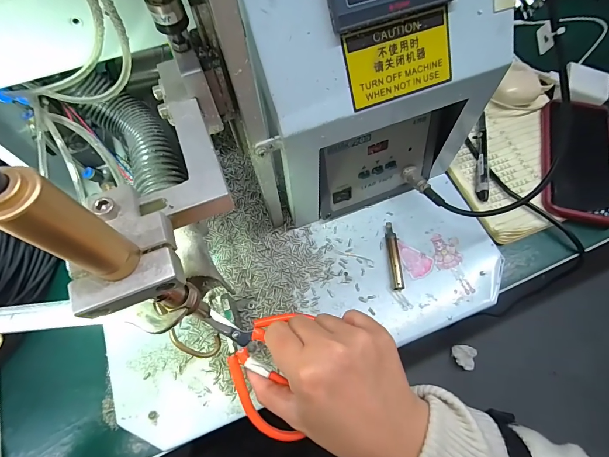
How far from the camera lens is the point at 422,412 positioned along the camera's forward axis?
0.205 m

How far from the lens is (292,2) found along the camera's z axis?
7.75 inches

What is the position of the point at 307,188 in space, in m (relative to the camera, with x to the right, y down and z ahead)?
(0.003, -0.036, 0.299)

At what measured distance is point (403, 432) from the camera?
0.194 meters

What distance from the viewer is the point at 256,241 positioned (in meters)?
0.359

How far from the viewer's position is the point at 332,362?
193 mm

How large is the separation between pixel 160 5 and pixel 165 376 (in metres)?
0.290

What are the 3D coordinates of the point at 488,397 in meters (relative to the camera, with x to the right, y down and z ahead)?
(0.651, 0.596, 1.171)

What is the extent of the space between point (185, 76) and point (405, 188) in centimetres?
26.5

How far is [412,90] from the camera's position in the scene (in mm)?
238

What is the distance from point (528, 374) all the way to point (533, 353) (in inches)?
2.87

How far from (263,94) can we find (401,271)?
0.702ft

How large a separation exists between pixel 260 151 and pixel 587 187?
0.680 m

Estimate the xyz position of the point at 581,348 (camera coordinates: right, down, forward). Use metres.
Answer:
(0.911, 0.393, 1.084)

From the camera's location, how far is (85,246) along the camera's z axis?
0.112 m

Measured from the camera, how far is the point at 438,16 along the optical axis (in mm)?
224

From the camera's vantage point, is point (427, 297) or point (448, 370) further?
point (448, 370)

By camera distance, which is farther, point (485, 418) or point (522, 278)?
point (522, 278)

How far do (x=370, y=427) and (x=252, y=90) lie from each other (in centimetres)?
20.4

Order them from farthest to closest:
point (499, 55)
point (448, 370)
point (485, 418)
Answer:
1. point (448, 370)
2. point (499, 55)
3. point (485, 418)

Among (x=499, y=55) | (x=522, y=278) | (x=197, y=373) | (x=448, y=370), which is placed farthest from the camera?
(x=448, y=370)

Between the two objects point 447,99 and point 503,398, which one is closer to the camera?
point 447,99

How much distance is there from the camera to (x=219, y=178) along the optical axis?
0.161 m
